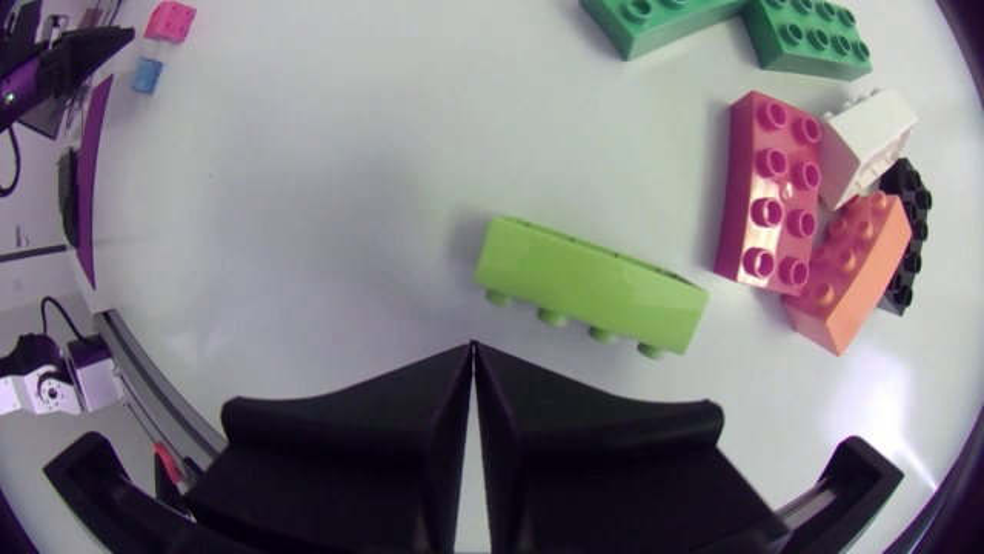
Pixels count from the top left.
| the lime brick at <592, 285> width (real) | 1.9 cm |
